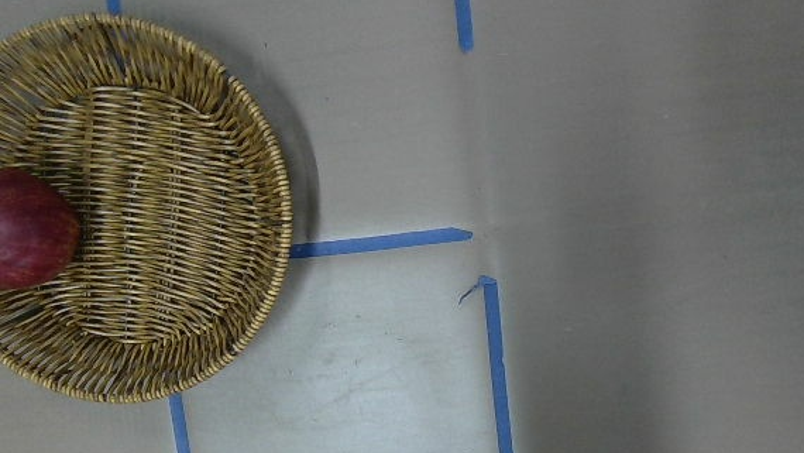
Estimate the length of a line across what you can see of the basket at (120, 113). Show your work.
Real size: about 24.0 cm
Opposite edges: (145, 21), (145, 400)
Apparent size = 400 - 21 = 379 px
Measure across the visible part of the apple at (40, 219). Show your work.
Real size: about 6.7 cm
Opposite edges: (40, 179), (40, 284)
Apparent size = 284 - 179 = 105 px
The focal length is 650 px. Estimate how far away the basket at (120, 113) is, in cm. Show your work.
Depth = focal length * real size / apparent size = 650 * 24.0 / 379 = 41.2 cm
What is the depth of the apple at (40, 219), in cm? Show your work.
Depth = focal length * real size / apparent size = 650 * 6.7 / 105 = 41.5 cm
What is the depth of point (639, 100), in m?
0.43
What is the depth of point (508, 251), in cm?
45.0
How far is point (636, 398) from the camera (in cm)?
45.7
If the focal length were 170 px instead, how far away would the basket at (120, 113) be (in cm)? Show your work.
Depth = focal length * real size / apparent size = 170 * 24.0 / 379 = 10.8 cm
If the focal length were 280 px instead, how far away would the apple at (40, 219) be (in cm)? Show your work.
Depth = focal length * real size / apparent size = 280 * 6.7 / 105 = 17.9 cm
